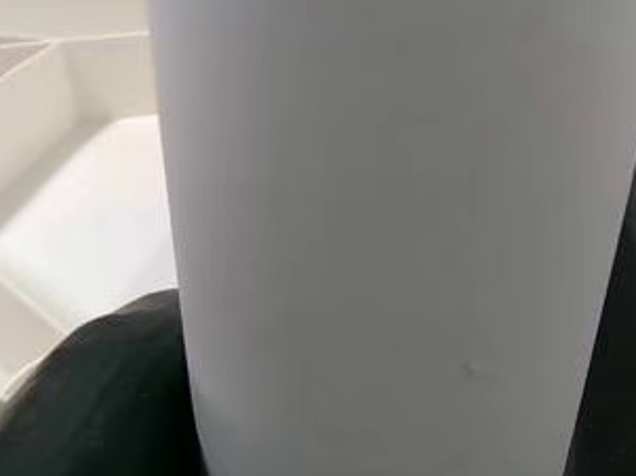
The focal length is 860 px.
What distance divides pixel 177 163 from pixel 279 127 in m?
0.011

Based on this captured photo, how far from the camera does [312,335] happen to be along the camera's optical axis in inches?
2.43

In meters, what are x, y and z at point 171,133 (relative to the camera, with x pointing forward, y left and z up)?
(0.064, 0.010, 0.008)

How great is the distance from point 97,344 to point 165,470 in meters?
0.012

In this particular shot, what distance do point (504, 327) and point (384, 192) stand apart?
0.015 metres

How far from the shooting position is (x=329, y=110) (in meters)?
0.054

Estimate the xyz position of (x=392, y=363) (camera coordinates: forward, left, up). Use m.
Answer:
(0.062, -0.005, -0.009)

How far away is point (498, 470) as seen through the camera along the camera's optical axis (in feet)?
0.224

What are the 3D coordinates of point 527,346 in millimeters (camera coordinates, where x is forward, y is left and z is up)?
(64, -16, -8)

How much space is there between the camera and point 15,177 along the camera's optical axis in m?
0.295

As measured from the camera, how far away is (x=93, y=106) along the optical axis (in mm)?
333

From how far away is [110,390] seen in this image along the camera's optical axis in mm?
72

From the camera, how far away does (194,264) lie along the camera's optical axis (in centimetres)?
6.7

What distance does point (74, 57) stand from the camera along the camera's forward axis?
1.084ft

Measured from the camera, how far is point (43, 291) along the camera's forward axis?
0.774 ft

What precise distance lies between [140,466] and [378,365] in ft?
0.073

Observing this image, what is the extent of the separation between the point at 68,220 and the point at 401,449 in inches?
8.88
